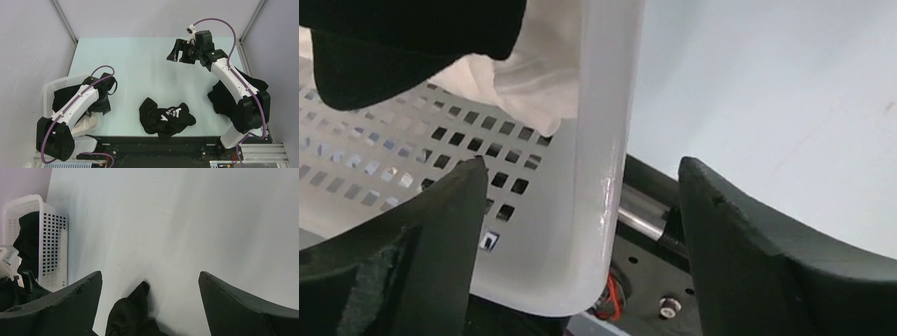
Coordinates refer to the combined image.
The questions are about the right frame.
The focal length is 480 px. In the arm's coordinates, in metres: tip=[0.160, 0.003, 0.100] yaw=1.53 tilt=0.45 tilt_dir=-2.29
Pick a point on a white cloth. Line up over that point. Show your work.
White cloth: at (534, 65)
Spot straight below the gripper: (655, 40)
Error right in the image ≈ -0.037 m
Error up in the image ≈ 0.006 m, ignoring height (the point only appears below the landing spot because of the viewpoint)
Image right, in the arm's axes = (cos(yaw), sin(yaw)) = (cos(1.53), sin(1.53)) = (0.041, 0.999)
Image up, in the arm's axes = (-sin(yaw), cos(yaw)) = (-0.999, 0.041)
Move = error right × image right + error up × image up = -0.037 × (0.041, 0.999) + 0.006 × (-0.999, 0.041) = (-0.008, -0.037) m
Goal = tip + move = (0.160, 0.003) + (-0.008, -0.037) = (0.152, -0.034) m
Distance to move = √((-0.008)² + (-0.037)²) = 0.038 m
Already lined up (within 0.02 m)? 0.038 ≥ 0.02, so no
